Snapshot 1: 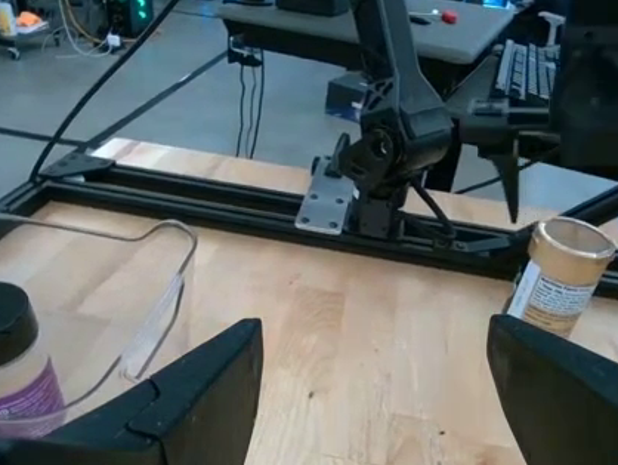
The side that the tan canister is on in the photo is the right.
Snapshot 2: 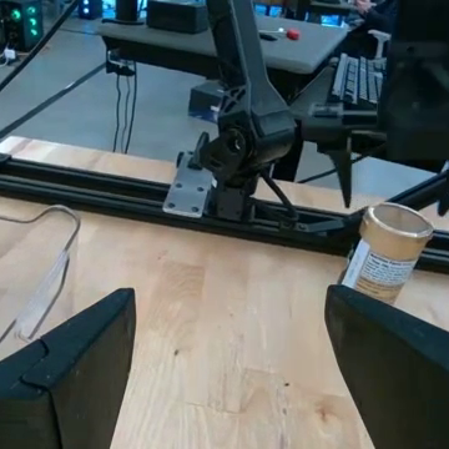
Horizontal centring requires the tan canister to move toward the left.
